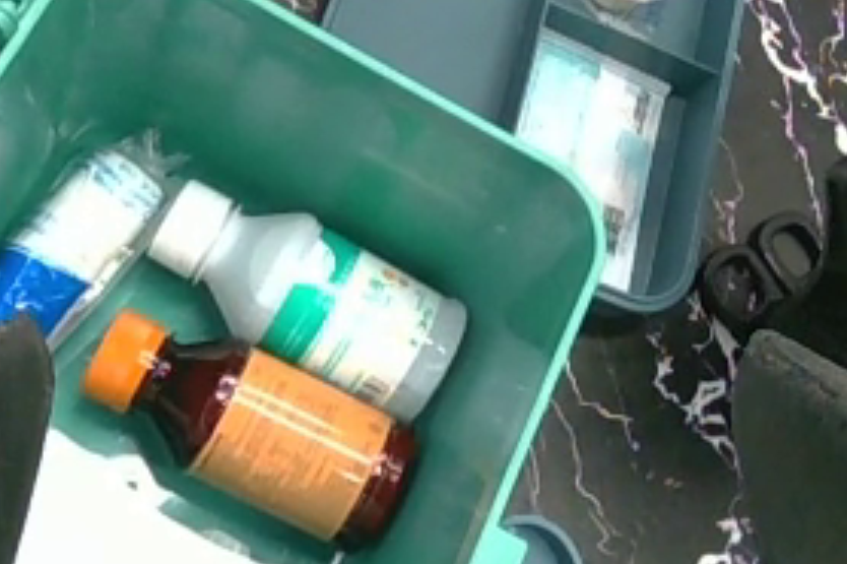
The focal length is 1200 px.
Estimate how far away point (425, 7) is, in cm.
46.6
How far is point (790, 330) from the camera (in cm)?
41.9
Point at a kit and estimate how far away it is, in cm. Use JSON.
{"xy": [269, 38], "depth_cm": 31.7}
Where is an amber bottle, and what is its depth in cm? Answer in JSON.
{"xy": [263, 428], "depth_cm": 34.9}
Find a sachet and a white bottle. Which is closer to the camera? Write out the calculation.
Sachet: at (586, 120), depth ≈ 46.5 cm
White bottle: at (324, 324), depth ≈ 36.7 cm
Comparison: 36.7 < 46.5
Answer: white bottle
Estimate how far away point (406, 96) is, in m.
0.314
